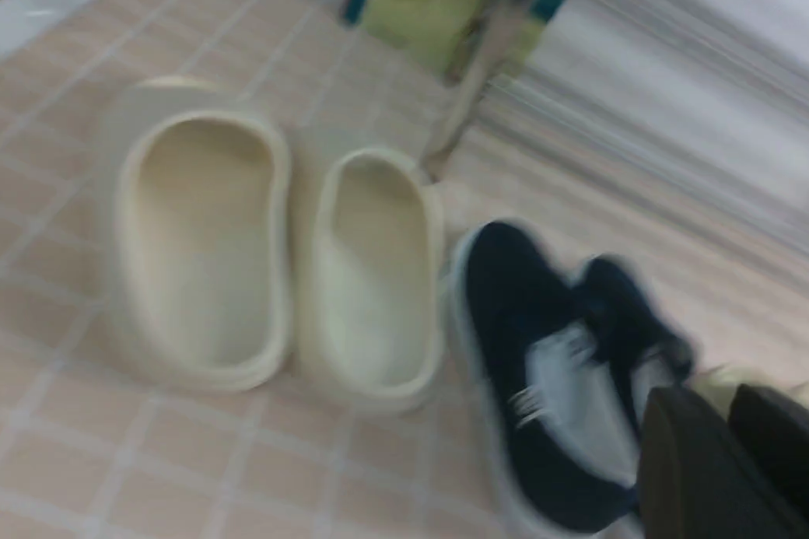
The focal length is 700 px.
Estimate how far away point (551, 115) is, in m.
0.801
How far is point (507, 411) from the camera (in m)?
0.405
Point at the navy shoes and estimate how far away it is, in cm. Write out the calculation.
Position in the image: (518, 290)
Edge pixels: (477, 398), (683, 338)
Size in pixels = √((683 - 477)² + (398 - 338)²) = 215 px
Real size ≈ 14.6 cm
Depth = focal length × real size / size in pixels = 700 × 14.6 / 215 = 47.5 cm
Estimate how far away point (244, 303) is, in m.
0.397
